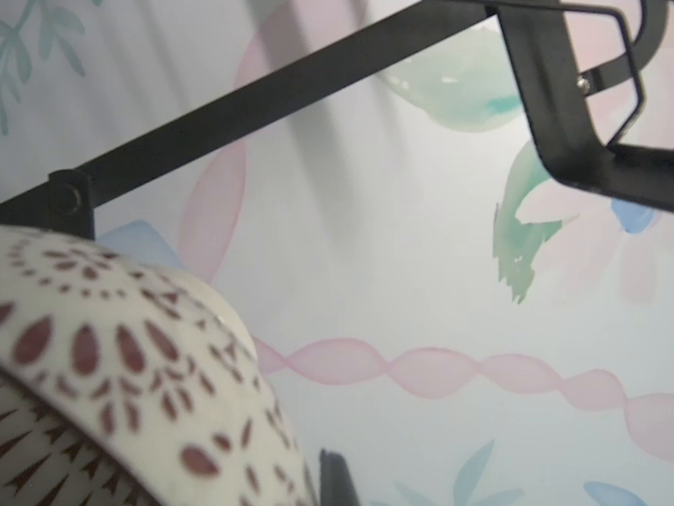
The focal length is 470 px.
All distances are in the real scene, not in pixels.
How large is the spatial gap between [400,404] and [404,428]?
0.050 feet

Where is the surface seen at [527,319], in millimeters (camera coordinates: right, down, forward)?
(105, 34, 273)

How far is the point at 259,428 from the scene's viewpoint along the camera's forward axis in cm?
6.9

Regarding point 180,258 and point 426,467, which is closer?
point 180,258

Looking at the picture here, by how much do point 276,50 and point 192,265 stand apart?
0.106m

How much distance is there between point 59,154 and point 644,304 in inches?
12.62

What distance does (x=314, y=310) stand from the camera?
0.249m

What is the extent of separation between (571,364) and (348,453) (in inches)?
5.47

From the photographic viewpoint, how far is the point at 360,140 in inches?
8.91

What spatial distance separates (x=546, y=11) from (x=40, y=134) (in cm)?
20.3

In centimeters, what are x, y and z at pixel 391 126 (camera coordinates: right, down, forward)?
(2.5, -5.9, 22.7)

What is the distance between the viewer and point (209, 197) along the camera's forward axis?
221 mm

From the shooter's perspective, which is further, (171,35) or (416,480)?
(416,480)

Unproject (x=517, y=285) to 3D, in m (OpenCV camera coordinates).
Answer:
(0.097, 0.016, 0.266)

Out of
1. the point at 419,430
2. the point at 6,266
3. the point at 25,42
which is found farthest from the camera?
the point at 419,430

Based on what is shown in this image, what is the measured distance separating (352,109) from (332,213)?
0.049 metres

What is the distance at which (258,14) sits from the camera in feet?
0.653

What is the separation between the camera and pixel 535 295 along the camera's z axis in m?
0.270

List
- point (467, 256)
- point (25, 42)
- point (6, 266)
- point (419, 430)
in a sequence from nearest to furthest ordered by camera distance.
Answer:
point (6, 266)
point (25, 42)
point (467, 256)
point (419, 430)

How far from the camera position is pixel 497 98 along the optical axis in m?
0.232

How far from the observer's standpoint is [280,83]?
0.425 ft

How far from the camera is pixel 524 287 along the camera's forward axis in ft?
0.875
